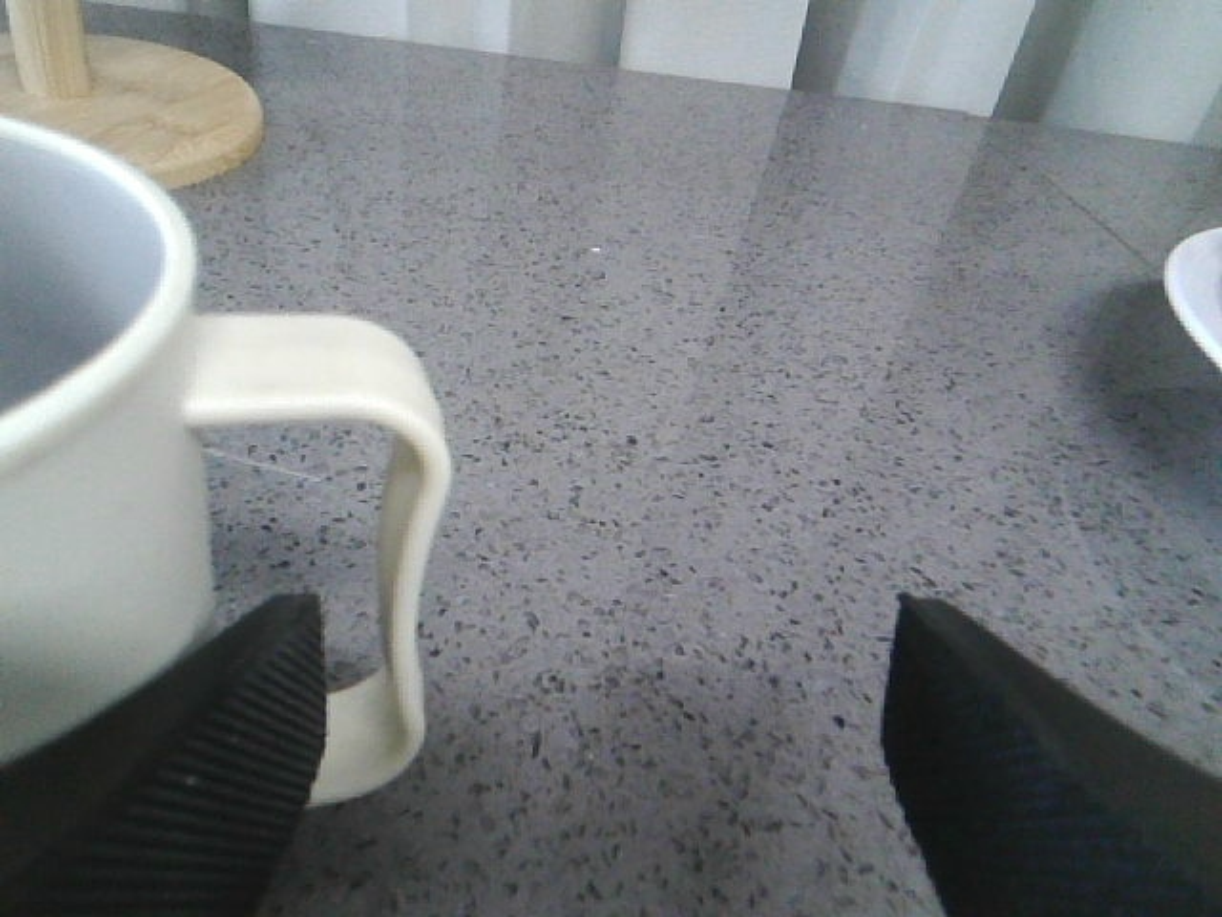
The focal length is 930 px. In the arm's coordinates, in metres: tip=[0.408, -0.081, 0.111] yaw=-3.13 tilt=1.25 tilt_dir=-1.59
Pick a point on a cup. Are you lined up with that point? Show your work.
Cup: pixel (117, 373)
Spot straight below the gripper: (594, 875)
Offset right in the image: about -0.044 m
Offset up in the image: about -0.010 m, after correcting for the viewing angle (in raw pixels, the point is above the landing spot)
Image right, in the arm's axes = (cos(yaw), sin(yaw)) = (cos(-3.13), sin(-3.13)) = (-1.000, -0.012)
Image up, in the arm's axes = (-sin(yaw), cos(yaw)) = (0.012, -1.000)
Move = offset right * image right + offset up * image up = -0.044 * (-1.000, -0.012) + (-0.010) * (0.012, -1.000) = (0.044, 0.011) m
Goal = tip + move = (0.408, -0.081) + (0.044, 0.011) = (0.452, -0.070) m
Length of the move = sqrt(0.044^2 + 0.011^2) = 0.045 m
Lined up (within 0.02 m)? 0.045 >= 0.02, so no
